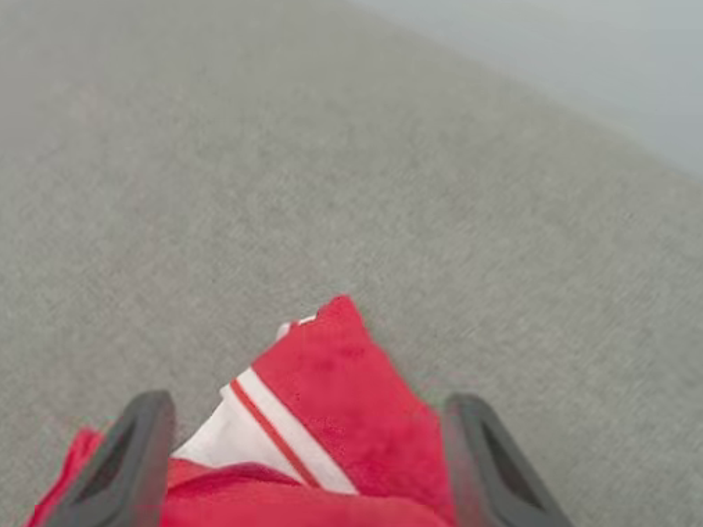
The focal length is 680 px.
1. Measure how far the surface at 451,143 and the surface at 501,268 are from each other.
9 centimeters
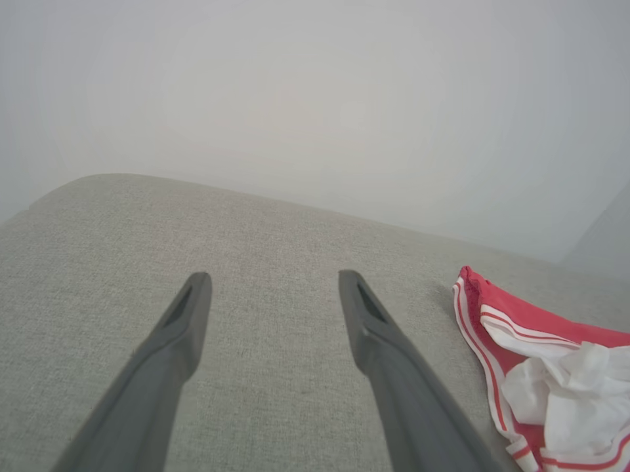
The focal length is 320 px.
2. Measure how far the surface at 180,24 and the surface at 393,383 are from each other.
59 centimeters
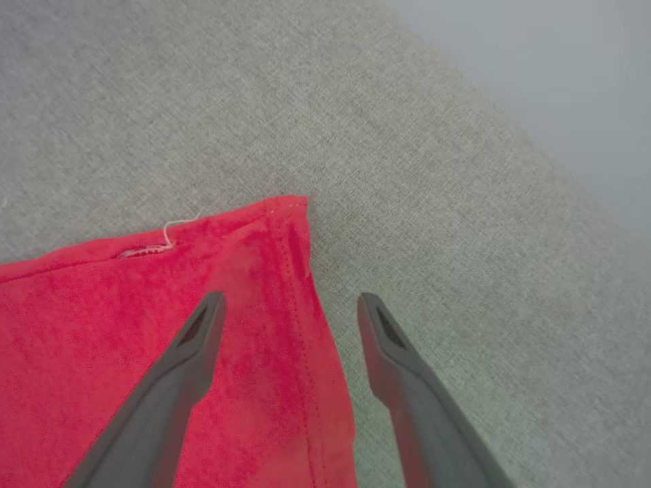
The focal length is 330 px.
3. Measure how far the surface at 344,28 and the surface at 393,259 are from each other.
13 centimeters
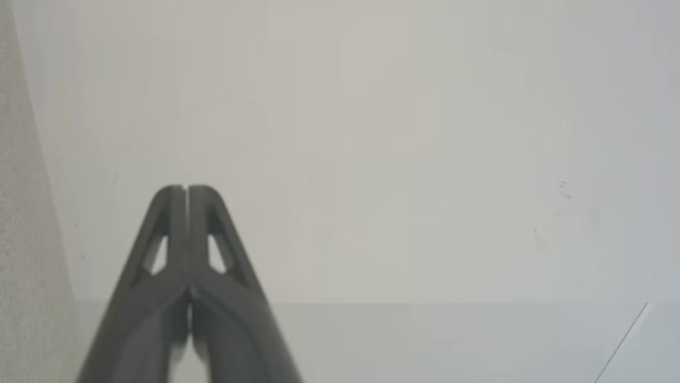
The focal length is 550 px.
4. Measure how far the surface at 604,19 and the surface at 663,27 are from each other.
6 centimeters
